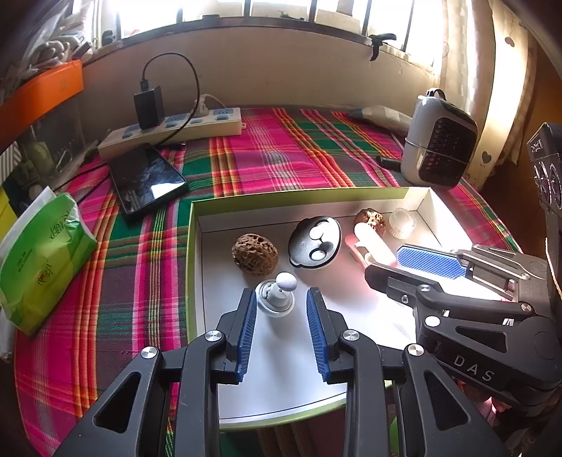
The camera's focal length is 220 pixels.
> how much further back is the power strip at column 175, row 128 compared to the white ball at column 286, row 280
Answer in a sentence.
From the viewpoint, the power strip at column 175, row 128 is farther than the white ball at column 286, row 280 by approximately 153mm.
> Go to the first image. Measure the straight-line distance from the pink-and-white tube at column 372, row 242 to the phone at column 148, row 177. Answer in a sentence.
The actual distance between the pink-and-white tube at column 372, row 242 and the phone at column 148, row 177 is close to 241mm.
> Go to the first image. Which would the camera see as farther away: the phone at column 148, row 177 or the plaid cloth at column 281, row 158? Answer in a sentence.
Between the plaid cloth at column 281, row 158 and the phone at column 148, row 177, the one that lies farther from the camera is the plaid cloth.
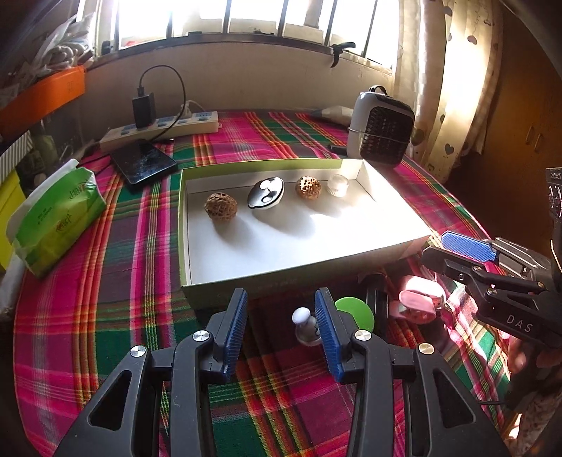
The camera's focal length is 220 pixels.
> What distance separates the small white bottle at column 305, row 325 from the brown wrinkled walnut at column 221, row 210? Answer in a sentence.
distance from the small white bottle at column 305, row 325 to the brown wrinkled walnut at column 221, row 210 is roughly 124mm
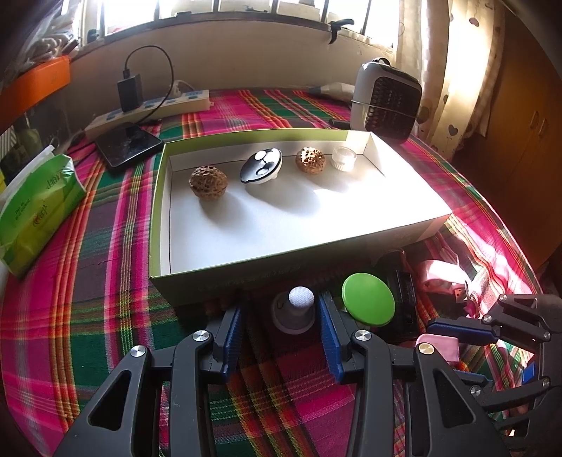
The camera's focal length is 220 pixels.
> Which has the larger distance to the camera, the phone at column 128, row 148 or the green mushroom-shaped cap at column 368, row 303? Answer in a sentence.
Between the green mushroom-shaped cap at column 368, row 303 and the phone at column 128, row 148, the one that lies farther from the camera is the phone.
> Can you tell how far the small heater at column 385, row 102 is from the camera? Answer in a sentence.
The small heater at column 385, row 102 appears at a camera distance of 247mm.
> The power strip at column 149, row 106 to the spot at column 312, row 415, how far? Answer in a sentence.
Measured in 3D, the distance from the power strip at column 149, row 106 to the spot at column 312, row 415 is 460mm.
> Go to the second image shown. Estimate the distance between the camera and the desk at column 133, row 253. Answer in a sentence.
Along the camera's viewing axis, the desk at column 133, row 253 is 172mm out.
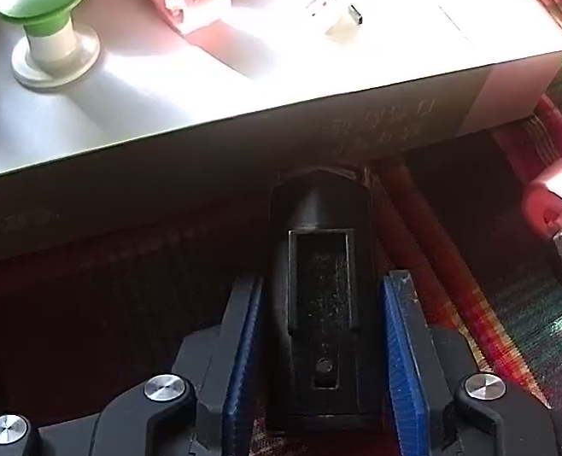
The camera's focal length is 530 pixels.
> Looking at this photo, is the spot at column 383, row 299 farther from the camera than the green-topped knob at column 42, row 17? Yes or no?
no
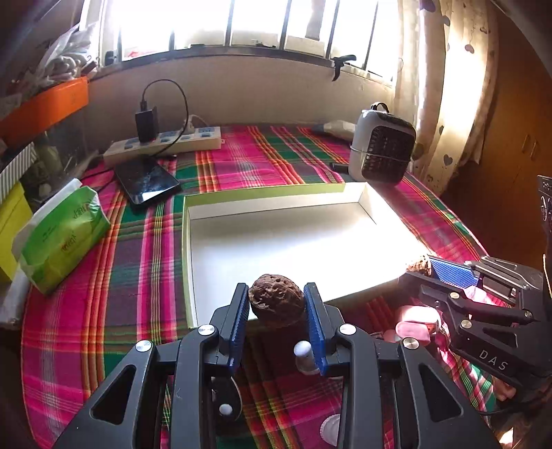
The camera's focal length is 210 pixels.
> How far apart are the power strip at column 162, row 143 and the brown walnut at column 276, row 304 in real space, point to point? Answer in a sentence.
The straight-line distance between the power strip at column 162, row 143 and the brown walnut at column 276, row 304 is 380mm.
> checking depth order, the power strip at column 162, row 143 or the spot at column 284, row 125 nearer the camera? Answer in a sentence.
Comparing the power strip at column 162, row 143 and the spot at column 284, row 125, the smaller distance from the camera belongs to the power strip at column 162, row 143.
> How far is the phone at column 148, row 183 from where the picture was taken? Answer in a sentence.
The photo places the phone at column 148, row 183 at a depth of 266mm.
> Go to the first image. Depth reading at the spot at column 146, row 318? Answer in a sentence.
The depth of the spot at column 146, row 318 is 124mm.
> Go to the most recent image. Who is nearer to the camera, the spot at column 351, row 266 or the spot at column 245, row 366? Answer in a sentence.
Between the spot at column 351, row 266 and the spot at column 245, row 366, the one closer to the camera is the spot at column 245, row 366.
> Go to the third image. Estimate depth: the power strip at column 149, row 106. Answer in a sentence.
Measured from the camera, the power strip at column 149, row 106 is 281mm away.
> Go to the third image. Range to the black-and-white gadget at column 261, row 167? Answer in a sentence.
The estimated depth of the black-and-white gadget at column 261, row 167 from the camera is 182mm.
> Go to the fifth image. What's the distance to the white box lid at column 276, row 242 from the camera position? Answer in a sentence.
The white box lid at column 276, row 242 has a depth from the camera of 227mm.
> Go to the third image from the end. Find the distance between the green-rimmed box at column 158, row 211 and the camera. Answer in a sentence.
Along the camera's viewing axis, the green-rimmed box at column 158, row 211 is 126mm out.
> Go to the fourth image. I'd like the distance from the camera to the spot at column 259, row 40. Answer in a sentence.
Relative to the camera, the spot at column 259, row 40 sits at a depth of 181mm.
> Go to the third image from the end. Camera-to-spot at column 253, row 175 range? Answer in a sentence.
The depth at the spot at column 253, row 175 is 180mm.
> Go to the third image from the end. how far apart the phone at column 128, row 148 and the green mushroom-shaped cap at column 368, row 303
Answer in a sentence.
The segment joining the phone at column 128, row 148 and the green mushroom-shaped cap at column 368, row 303 has a length of 306mm.
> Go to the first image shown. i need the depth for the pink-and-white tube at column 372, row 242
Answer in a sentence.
The camera sees the pink-and-white tube at column 372, row 242 at a depth of 152mm.
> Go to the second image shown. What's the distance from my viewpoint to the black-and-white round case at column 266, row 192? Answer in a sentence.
The distance between the lens and the black-and-white round case at column 266, row 192 is 223mm.
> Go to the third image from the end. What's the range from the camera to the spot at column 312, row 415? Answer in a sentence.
Looking through the camera, the spot at column 312, row 415 is about 88mm away.
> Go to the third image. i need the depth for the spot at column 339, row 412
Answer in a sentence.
From where the picture was taken, the spot at column 339, row 412 is about 89mm away.
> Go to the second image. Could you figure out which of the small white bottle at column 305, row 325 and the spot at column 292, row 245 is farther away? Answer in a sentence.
Measured from the camera, the farther of the small white bottle at column 305, row 325 and the spot at column 292, row 245 is the spot at column 292, row 245.
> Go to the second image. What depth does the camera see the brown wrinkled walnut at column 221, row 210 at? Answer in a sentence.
In camera coordinates, the brown wrinkled walnut at column 221, row 210 has a depth of 193mm.
